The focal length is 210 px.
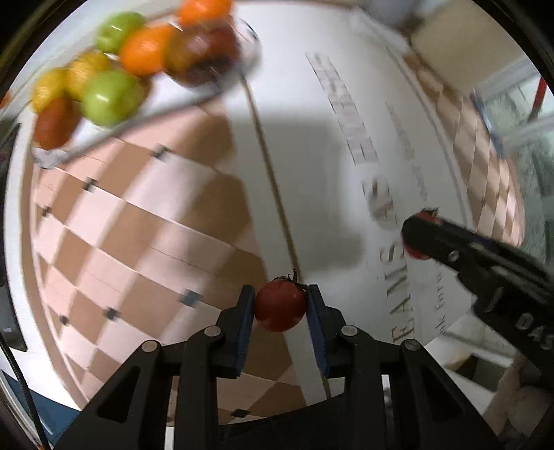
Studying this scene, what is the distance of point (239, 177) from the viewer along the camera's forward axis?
15.8cm

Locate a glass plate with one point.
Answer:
[220, 88]

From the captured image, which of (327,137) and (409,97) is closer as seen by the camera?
(327,137)

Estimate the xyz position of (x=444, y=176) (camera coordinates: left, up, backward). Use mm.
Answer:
(-197, 71, -190)

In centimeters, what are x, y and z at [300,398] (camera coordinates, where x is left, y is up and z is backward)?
(-2.0, -15.2, -15.4)

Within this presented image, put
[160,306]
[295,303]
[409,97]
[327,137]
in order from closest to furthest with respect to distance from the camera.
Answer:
[295,303] < [160,306] < [327,137] < [409,97]

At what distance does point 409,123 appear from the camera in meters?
0.19

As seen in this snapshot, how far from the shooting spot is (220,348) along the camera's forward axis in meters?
0.07

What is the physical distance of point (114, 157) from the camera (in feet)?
0.47

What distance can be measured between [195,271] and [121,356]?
0.12 meters

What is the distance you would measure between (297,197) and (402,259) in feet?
0.37

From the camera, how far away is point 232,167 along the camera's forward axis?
0.16 m

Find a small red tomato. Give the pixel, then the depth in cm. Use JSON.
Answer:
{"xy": [279, 305], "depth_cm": 10.1}

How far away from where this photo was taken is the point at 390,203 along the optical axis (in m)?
0.17

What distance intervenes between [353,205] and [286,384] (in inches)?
6.54

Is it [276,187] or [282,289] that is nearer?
[282,289]

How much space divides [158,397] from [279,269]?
0.12m

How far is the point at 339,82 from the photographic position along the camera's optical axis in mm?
176

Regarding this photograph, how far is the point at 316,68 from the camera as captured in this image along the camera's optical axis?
17.4 cm
